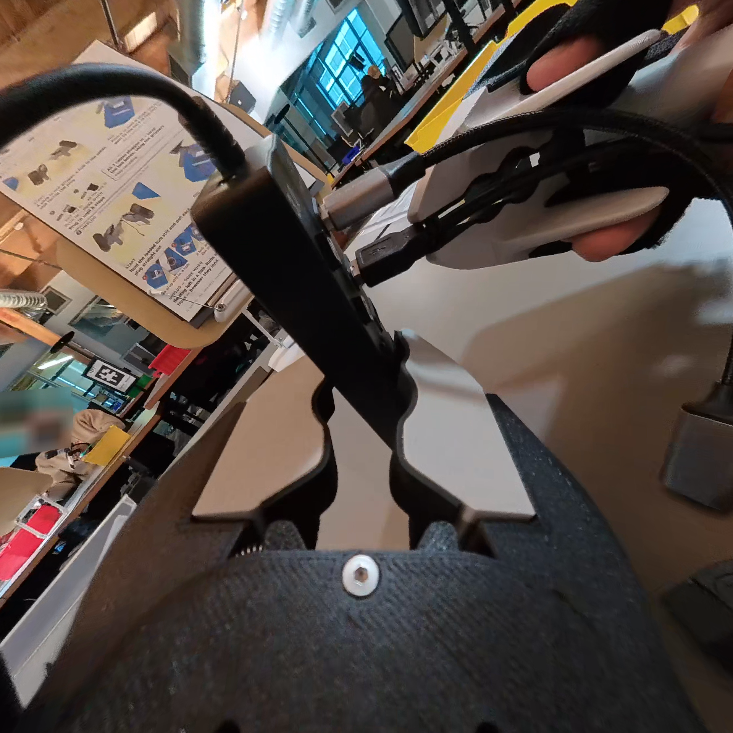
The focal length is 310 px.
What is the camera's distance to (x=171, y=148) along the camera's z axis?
43.5cm

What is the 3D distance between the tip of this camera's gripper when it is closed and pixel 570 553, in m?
0.11

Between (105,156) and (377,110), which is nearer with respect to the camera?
(105,156)

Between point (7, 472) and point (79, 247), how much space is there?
168.7 cm

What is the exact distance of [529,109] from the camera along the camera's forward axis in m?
0.09

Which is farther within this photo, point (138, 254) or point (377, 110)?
point (377, 110)

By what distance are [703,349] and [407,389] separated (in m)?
0.14

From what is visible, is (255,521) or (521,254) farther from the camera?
(521,254)

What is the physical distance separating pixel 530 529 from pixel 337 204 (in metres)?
0.10

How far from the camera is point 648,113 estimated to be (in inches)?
3.99

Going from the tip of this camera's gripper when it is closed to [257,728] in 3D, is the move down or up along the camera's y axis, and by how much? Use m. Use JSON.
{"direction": "down", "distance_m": 0.052}

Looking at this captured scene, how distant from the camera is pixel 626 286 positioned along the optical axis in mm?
182

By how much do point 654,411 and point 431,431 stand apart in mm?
122

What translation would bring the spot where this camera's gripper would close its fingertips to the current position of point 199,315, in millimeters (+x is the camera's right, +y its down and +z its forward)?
(-219, -59, 261)

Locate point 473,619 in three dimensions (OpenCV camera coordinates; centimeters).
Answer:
(1.6, 3.7, 4.5)

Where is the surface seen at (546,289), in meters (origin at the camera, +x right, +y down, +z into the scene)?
(0.132, -0.057, 0.225)

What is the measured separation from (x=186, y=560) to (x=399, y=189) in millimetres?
105

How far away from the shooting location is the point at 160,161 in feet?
1.41

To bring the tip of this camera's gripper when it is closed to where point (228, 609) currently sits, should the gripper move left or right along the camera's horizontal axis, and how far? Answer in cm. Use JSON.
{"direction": "left", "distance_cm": 1.9}

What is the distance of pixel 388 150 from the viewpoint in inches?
96.79

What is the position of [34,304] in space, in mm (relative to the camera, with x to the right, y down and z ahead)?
(-5205, -978, 4817)

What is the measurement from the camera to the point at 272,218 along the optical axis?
0.222 ft

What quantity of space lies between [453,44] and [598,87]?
3099 mm

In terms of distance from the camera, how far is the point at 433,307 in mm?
318

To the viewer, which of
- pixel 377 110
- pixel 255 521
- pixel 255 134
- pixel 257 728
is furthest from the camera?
pixel 377 110

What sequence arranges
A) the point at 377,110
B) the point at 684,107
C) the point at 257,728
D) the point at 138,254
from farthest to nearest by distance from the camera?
the point at 377,110, the point at 138,254, the point at 684,107, the point at 257,728

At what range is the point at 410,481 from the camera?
71mm
